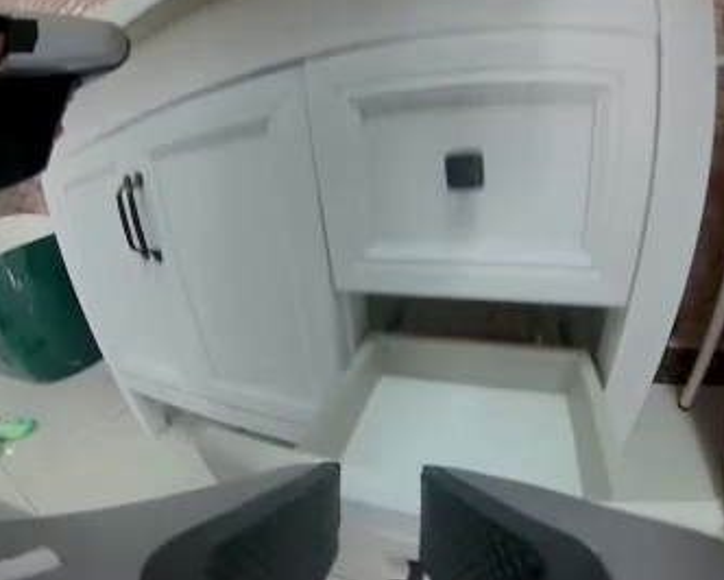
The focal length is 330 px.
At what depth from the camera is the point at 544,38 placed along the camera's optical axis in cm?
18.8

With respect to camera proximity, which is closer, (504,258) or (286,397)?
(504,258)

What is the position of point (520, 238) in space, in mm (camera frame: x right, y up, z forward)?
(133, 44, 259)

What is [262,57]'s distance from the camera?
0.272 metres

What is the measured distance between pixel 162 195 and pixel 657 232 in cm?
53.7

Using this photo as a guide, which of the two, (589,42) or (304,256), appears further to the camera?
(304,256)

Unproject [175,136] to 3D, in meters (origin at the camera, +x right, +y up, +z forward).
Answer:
(-0.221, 0.181, 0.345)

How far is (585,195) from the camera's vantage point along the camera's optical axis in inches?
8.83

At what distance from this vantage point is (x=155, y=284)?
1.547 ft

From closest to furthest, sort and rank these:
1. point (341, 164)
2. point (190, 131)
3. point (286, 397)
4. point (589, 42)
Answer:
point (589, 42), point (341, 164), point (190, 131), point (286, 397)

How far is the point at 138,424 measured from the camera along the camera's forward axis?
76.7 centimetres

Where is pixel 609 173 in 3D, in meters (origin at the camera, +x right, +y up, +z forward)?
(0.191, 0.093, 0.210)

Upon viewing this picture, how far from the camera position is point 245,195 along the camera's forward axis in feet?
1.125

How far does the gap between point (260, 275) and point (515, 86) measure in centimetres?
31.9

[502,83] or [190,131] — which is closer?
[502,83]

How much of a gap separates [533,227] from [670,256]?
0.124 meters

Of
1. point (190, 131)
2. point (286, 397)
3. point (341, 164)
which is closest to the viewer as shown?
point (341, 164)

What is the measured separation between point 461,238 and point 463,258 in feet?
0.059

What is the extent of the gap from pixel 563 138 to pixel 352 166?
17.8cm

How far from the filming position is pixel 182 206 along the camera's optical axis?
0.384 meters

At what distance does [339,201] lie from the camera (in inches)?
12.06

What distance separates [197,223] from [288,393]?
25.8 centimetres

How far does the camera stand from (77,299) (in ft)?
3.302
